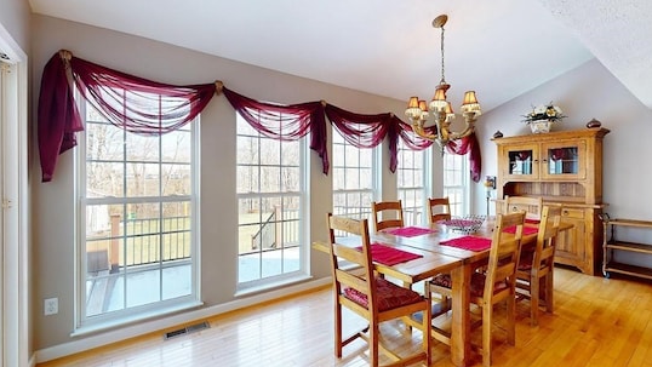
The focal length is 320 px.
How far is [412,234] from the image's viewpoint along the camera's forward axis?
8.96 feet

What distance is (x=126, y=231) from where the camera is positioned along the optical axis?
2.67m

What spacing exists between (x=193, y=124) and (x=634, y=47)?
343 centimetres

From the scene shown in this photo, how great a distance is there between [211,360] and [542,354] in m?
2.35

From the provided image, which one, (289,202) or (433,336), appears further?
(289,202)

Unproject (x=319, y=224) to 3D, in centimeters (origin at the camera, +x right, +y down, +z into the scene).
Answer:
(-7, 47, 366)

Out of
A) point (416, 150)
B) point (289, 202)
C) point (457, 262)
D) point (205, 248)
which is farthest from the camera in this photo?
point (416, 150)

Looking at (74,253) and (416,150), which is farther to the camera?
(416,150)

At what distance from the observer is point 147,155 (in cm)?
274

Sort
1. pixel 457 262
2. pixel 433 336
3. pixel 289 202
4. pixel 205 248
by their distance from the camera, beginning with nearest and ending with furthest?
pixel 457 262 < pixel 433 336 < pixel 205 248 < pixel 289 202

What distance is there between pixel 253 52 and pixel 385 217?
2.55 metres

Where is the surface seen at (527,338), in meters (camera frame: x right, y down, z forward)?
(1.59, 1.22, 2.45)

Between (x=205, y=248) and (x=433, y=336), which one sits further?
(x=205, y=248)

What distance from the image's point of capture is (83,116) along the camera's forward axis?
246cm

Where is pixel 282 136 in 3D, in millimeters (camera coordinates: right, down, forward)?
(-436, -487, 3275)

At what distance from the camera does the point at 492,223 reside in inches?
126

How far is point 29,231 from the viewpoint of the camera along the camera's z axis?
85.4 inches

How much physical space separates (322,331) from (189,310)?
3.91 feet

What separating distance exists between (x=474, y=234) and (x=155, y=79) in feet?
9.74

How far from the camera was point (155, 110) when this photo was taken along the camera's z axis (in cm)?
267

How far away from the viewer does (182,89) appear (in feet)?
8.93

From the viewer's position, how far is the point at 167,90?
2.66 metres

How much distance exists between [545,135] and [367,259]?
376 cm
